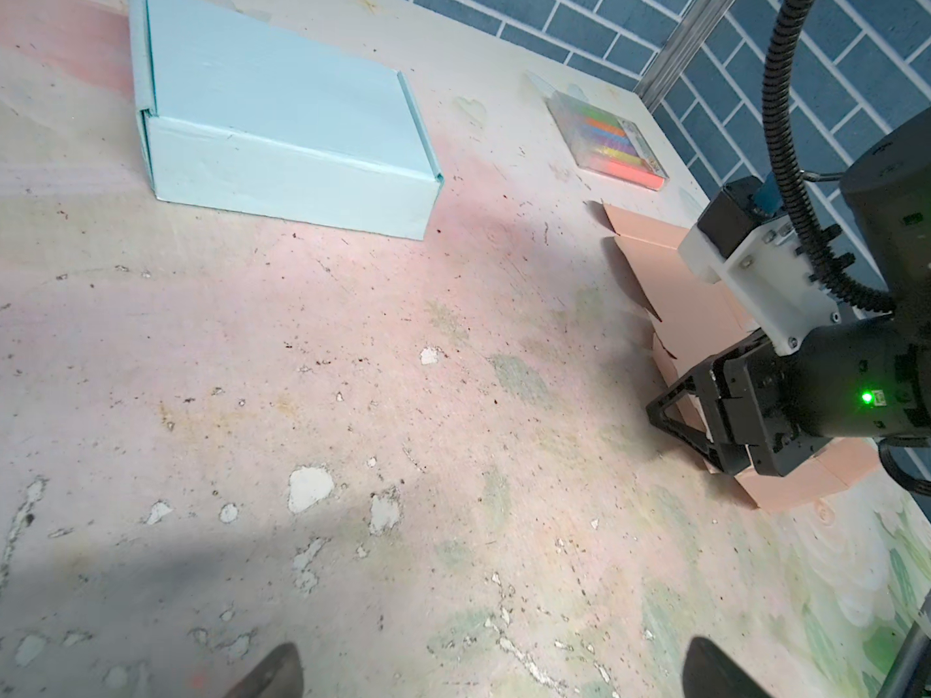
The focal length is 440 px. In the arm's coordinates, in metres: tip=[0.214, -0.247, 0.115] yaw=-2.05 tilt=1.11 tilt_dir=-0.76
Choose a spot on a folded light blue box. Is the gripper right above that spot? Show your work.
Folded light blue box: at (279, 114)
Spot straight below the gripper: (351, 685)
Offset right in the picture ~ -0.089 m
Offset up in the picture ~ 0.242 m
Picture right, in the arm's axes = (cos(yaw), sin(yaw)) = (cos(-2.05), sin(-2.05)) = (-0.461, -0.887)
Picture up, in the arm's axes = (-sin(yaw), cos(yaw)) = (0.887, -0.461)
Move = offset right * picture right + offset up * picture up = -0.089 * (-0.461, -0.887) + 0.242 * (0.887, -0.461) = (0.256, -0.033) m
New position = tip + move = (0.214, -0.247) + (0.256, -0.033) = (0.470, -0.280) m
Length of the move = sqrt(0.256**2 + (-0.033)**2) = 0.258 m
Lined up (within 0.02 m)? 0.258 >= 0.02, so no
